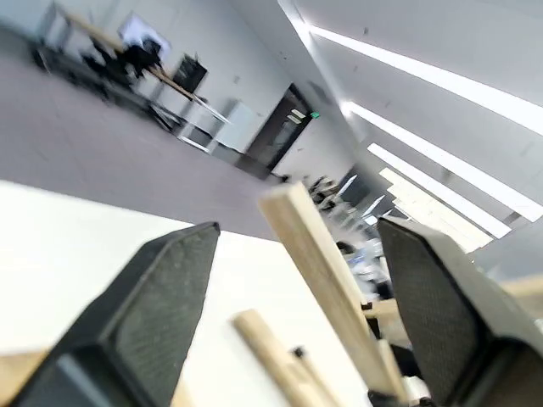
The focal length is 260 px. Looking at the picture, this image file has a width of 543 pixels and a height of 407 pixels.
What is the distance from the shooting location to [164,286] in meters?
0.06

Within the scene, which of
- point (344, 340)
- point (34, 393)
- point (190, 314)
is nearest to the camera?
point (34, 393)

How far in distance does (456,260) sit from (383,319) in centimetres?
15.2

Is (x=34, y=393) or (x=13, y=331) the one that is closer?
(x=34, y=393)

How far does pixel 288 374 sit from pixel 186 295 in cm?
32.6

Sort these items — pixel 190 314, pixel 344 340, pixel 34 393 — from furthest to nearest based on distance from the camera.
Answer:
pixel 344 340, pixel 190 314, pixel 34 393

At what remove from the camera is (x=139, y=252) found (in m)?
0.07

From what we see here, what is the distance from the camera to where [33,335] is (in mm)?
220

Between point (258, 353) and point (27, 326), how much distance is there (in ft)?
0.83

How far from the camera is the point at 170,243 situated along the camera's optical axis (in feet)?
0.22

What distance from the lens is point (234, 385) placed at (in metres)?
0.31

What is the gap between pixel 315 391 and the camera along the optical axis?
34.3 centimetres

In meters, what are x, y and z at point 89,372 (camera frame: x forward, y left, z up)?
(0.044, 0.033, -0.027)

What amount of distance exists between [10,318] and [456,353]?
1.067 feet

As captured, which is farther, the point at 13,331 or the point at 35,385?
the point at 13,331

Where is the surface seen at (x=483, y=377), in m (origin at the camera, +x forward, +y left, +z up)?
(0.050, -0.040, -0.032)

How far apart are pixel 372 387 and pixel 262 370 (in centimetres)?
18.7

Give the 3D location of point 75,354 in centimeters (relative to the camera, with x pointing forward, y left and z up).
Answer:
(4.2, 3.4, -2.3)

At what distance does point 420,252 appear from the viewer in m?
0.07

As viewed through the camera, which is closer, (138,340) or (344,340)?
(138,340)

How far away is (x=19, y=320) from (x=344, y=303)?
0.28 m

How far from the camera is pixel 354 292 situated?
0.19 metres

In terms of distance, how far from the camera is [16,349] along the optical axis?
0.20 m
